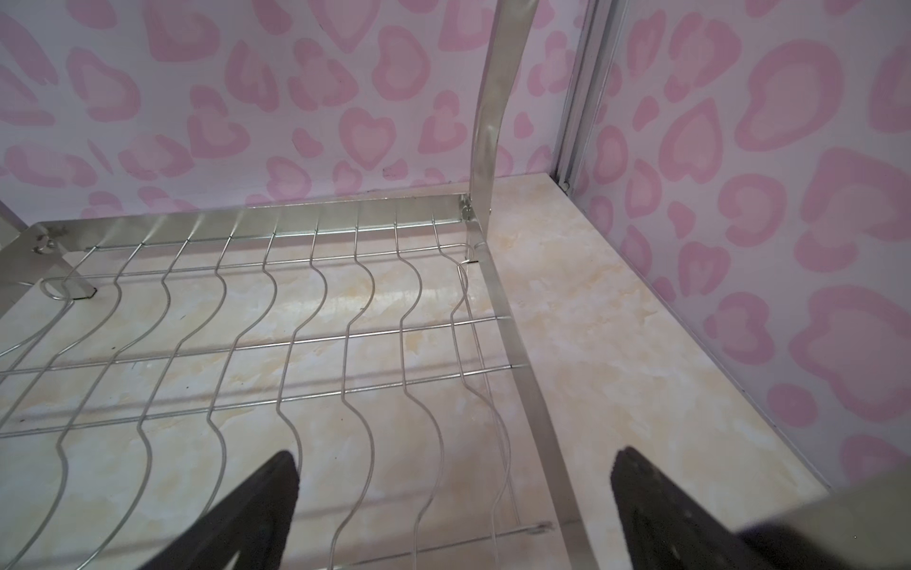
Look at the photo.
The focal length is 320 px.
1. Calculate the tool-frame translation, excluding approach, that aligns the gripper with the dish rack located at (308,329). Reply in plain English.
Aligning the claw with the dish rack located at (308,329) in the tool frame takes 12.9 cm left and 7.0 cm down.
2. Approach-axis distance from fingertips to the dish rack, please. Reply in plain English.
The axial distance from the jaws to the dish rack is 17.3 cm.
